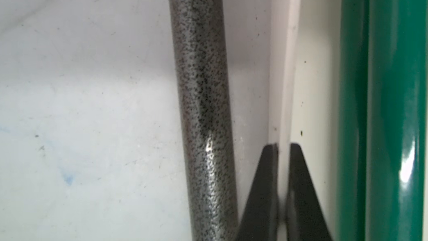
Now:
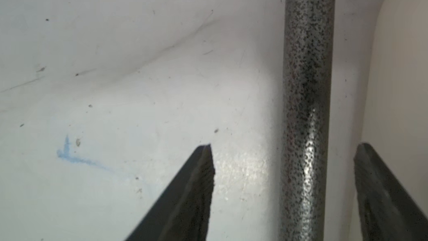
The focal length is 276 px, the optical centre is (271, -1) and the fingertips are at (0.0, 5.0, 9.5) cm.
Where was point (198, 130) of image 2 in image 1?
[98, 81]
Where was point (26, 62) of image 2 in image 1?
out of view
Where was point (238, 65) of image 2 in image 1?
[135, 10]
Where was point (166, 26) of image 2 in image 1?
out of view
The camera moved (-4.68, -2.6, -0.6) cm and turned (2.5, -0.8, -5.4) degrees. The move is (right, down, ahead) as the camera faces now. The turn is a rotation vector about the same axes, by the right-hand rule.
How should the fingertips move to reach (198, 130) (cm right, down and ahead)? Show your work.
In image 1: (98, 81)
Lens distortion: small
Without the rotation = (98, 81) rotated by (-2.5, 0.8, 5.4) degrees = (94, 77)
Parallax in x = 94 - 198 = -104 px
Pixels from centre = 94 - 271 = -177 px
Depth = (focal length * move right - pixels from centre * move ahead) / parallax = (276 * (-4.68) - (-177) * (-0.6)) / (-104) = (-1291.68 - 106.2) / (-104) = -1397.88 / (-104) = 13.4 cm
Right of the camera ≈ -3.6 cm
Down from the camera ≈ 6.0 cm
From the fingertips = (right, down, depth) - fingertips = (-3.6, 6.0, 13.4) - (0.0, 5.0, 9.5) = (-3.6, 1.0, 3.9) cm
Between the fingers? no
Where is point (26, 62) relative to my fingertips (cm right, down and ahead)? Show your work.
In image 1: out of view, so can't triangulate
Depth by eye ≈ 11.9 cm
Right of the camera = (x - centre x) * depth / focal length = (26 - 271) * 11.9 / 276 = -10.6 cm
Down from the camera = (y - centre y) * depth / focal length = (62 - (-1)) * 11.9 / 276 = 2.7 cm
From the fingertips = (right, down, depth) - fingertips = (-10.6, 2.7, 11.9) - (0.0, 5.0, 9.5) = (-10.6, -2.3, 2.4) cm
Between the fingers? no
